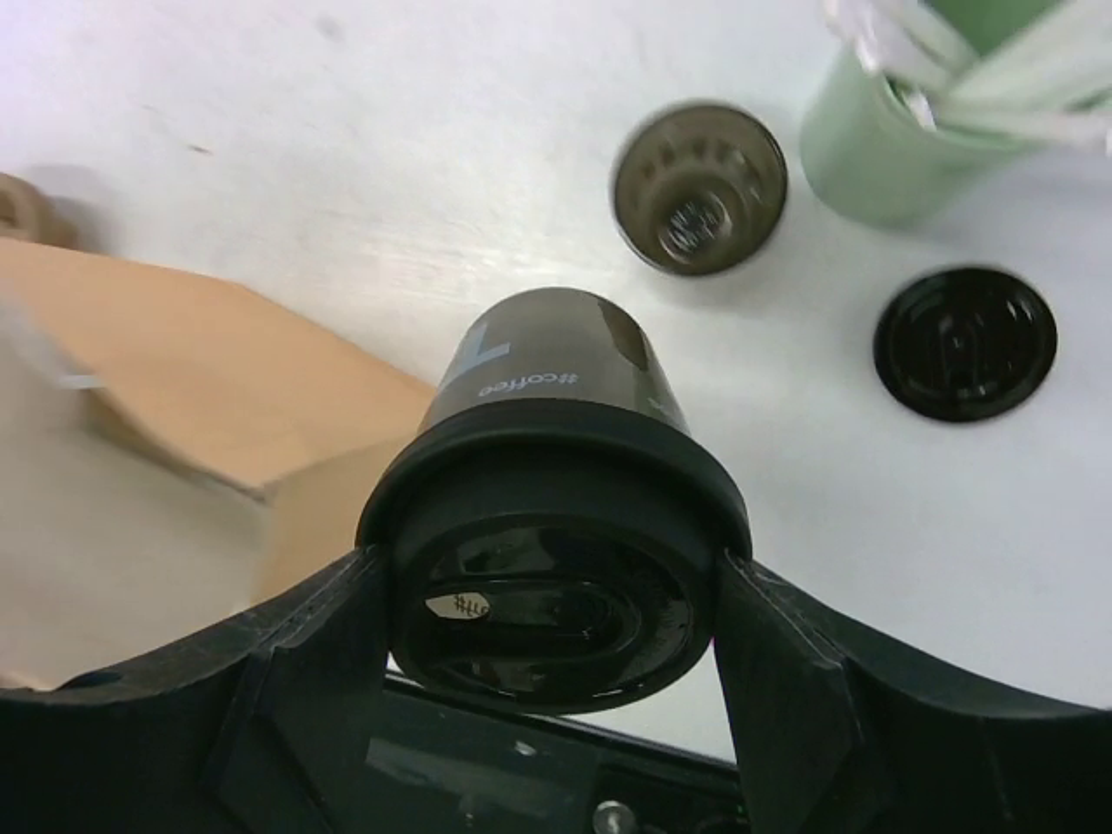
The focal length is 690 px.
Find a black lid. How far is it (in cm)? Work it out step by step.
Pixel: (966, 339)
Edge pixels: (965, 268), (965, 421)
Size in pixels = 421 - 268 = 153 px
Physical size ≈ 8.8 cm
Depth = focal length · physical size / size in pixels = 690 · 8.8 / 153 = 39.7 cm
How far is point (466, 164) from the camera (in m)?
0.467
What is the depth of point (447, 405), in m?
0.151
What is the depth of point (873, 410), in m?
0.433
